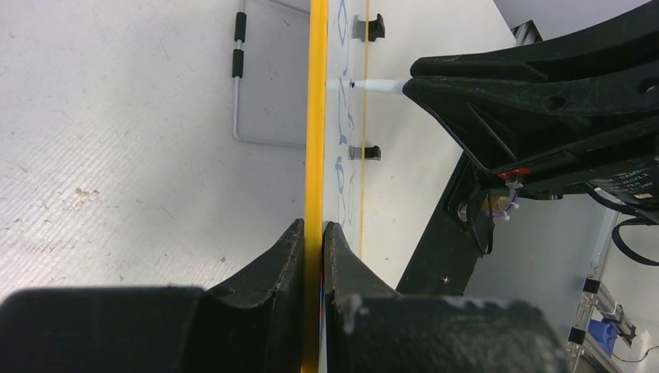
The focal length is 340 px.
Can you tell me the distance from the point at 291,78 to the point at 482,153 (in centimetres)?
22.6

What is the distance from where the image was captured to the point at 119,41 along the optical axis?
0.920ft

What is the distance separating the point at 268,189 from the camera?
353 mm

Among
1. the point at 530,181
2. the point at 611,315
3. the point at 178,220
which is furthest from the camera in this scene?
the point at 611,315

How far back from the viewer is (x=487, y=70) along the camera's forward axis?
192mm

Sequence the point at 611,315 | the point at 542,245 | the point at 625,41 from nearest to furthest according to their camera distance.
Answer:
1. the point at 625,41
2. the point at 542,245
3. the point at 611,315

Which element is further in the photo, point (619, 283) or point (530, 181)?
point (619, 283)

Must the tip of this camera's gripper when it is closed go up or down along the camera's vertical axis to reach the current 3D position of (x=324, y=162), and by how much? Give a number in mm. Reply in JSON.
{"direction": "up", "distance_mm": 27}

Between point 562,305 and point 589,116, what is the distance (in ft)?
2.345

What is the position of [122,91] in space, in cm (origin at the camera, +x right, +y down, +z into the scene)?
(-17.4, -8.4, 28.2)

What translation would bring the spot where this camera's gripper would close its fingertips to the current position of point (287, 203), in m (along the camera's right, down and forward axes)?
(-0.039, -0.003, 0.216)

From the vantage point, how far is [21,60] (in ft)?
0.815

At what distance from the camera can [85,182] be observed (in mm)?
270

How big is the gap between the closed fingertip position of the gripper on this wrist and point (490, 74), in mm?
137

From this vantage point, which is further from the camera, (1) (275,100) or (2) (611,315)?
(2) (611,315)

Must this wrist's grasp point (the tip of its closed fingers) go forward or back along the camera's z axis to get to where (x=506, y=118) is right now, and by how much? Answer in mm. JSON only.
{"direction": "forward", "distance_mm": 41}

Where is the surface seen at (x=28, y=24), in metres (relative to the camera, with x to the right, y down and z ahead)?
(-0.225, -0.125, 0.250)

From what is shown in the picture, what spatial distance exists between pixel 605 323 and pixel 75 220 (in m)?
1.038

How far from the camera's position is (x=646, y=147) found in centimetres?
15.3

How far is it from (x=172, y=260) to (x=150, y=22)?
213mm

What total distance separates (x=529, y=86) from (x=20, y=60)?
0.345 meters

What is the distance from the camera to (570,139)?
6.72 inches

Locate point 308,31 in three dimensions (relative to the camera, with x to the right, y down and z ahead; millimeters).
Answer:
(-22, -178, 375)

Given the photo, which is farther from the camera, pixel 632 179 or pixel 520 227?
pixel 520 227

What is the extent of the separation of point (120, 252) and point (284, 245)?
0.792 ft

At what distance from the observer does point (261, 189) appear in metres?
0.349

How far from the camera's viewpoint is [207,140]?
0.320 metres
